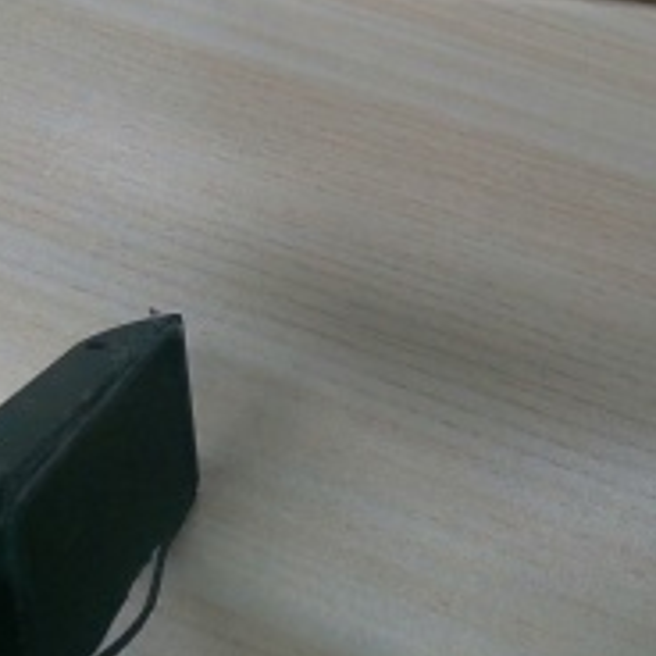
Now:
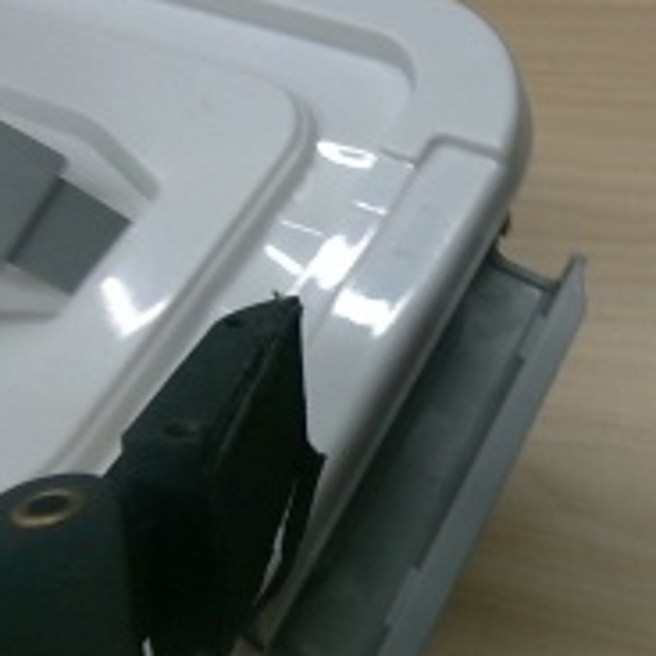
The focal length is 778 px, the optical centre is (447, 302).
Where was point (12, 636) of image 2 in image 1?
on the gripper
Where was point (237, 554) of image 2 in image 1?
on the gripper
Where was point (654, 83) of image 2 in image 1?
out of view
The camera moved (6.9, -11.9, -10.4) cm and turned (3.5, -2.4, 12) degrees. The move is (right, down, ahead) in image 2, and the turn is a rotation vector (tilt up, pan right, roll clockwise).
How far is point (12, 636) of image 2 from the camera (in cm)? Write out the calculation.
In image 1: it moves with the camera, so can't triangulate
Depth ≈ 5.1 cm
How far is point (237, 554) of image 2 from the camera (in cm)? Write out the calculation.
In image 1: it moves with the camera, so can't triangulate
Depth ≈ 7.3 cm
